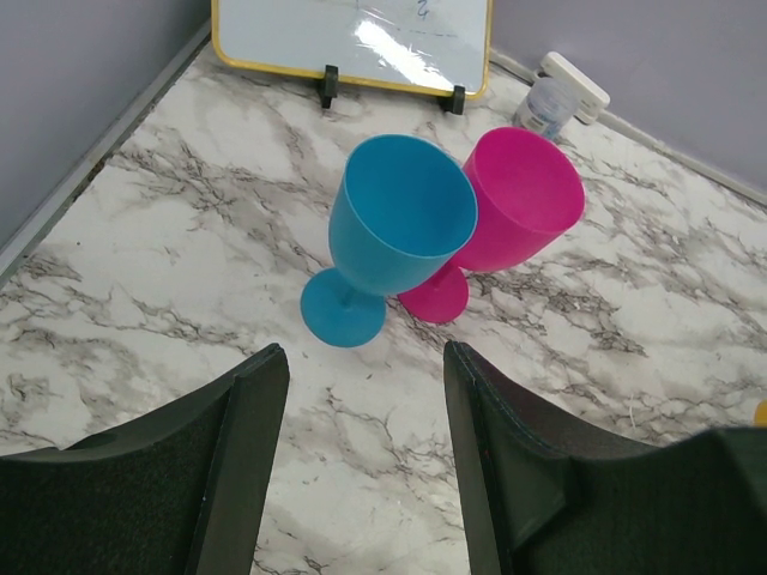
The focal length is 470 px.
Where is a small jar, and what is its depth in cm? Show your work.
Position in the image: (549, 104)
Edges: (527, 96), (566, 121)
Apparent size = sqrt((566 - 527)^2 + (121 - 96)^2) = 46 px
True size: about 5.4 cm
Depth = focal length * true size / apparent size = 470 * 5.4 / 46 = 55.2 cm
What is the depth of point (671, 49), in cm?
57.6
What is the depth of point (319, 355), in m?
0.382
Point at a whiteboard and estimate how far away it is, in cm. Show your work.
Position in the image: (427, 47)
Edges: (215, 48), (488, 48)
Apparent size = 488 - 215 = 273 px
True size: about 29.5 cm
Depth = focal length * true size / apparent size = 470 * 29.5 / 273 = 50.8 cm
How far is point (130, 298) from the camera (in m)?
0.355
